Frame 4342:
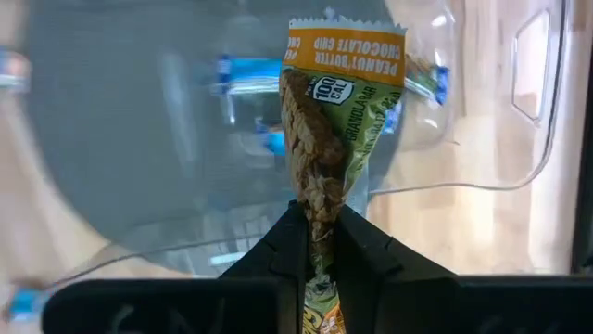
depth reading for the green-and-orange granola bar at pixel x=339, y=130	89 millimeters
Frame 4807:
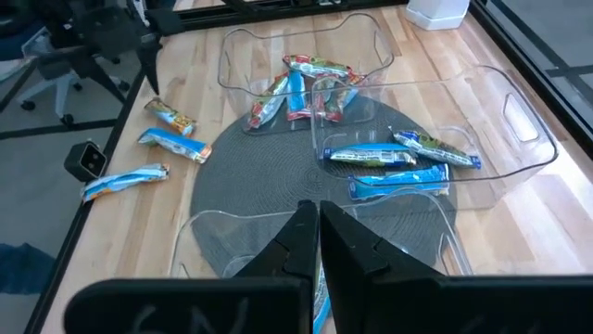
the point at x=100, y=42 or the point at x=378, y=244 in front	the point at x=378, y=244
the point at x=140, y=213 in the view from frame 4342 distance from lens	322 millimeters
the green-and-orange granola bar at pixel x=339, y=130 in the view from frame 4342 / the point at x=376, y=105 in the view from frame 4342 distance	13 millimeters
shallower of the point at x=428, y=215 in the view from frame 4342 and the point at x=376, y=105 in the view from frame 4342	the point at x=376, y=105 in the view from frame 4342
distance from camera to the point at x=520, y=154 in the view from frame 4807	435 millimeters
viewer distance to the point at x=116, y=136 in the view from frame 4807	540 millimeters
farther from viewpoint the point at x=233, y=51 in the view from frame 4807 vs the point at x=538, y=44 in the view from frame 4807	the point at x=538, y=44 in the view from frame 4807
